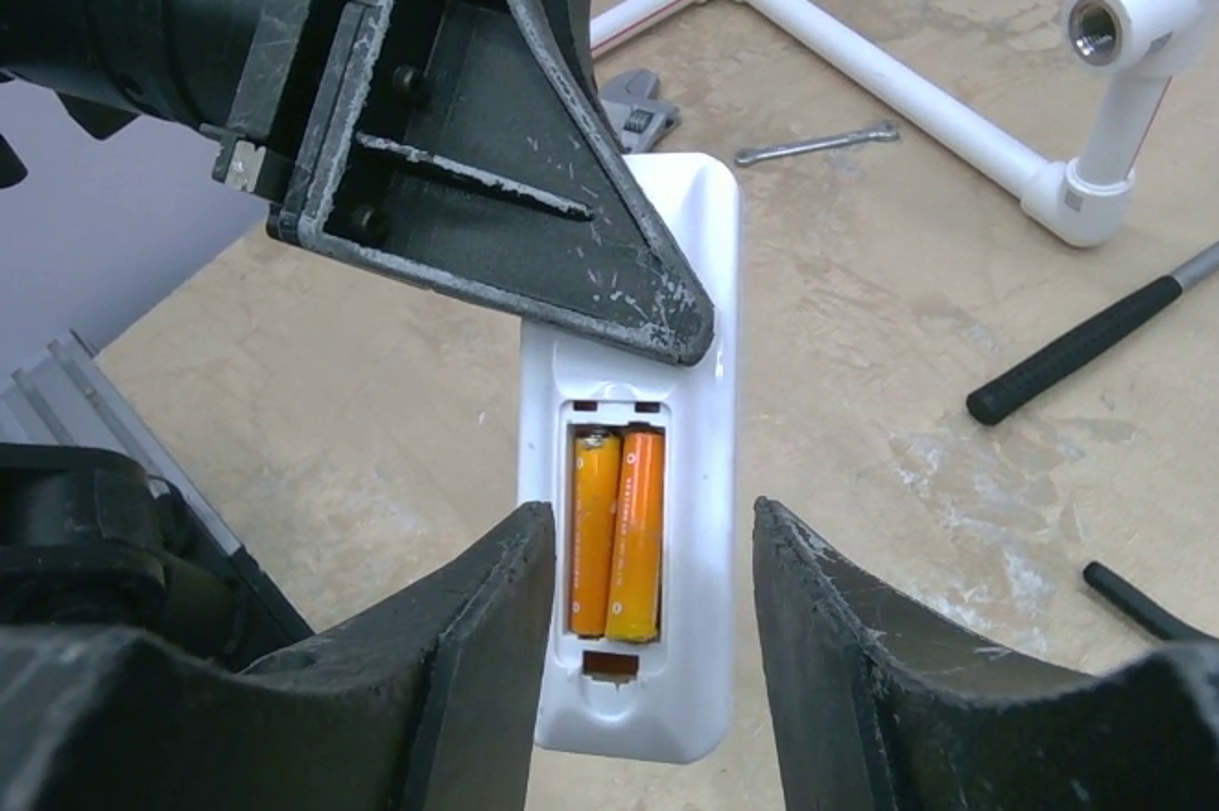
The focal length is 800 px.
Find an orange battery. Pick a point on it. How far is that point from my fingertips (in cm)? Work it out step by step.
Where the fingertips would meet: pixel (650, 521), depth ≈ 14.8 cm
Orange battery: pixel (637, 535), depth ≈ 16.5 cm
Ahead = object depth - fingertip depth = 16.5 - 14.8 = 1.7 cm
Right of the fingertips ≈ -0.3 cm
Down from the fingertips ≈ 0.6 cm
Total distance = √(ahead² + right² + down²) = √(1.7² + (-0.3)² + 0.6²) = 1.8 cm
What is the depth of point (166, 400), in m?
0.53
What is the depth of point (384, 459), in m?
0.47
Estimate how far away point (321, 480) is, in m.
0.47
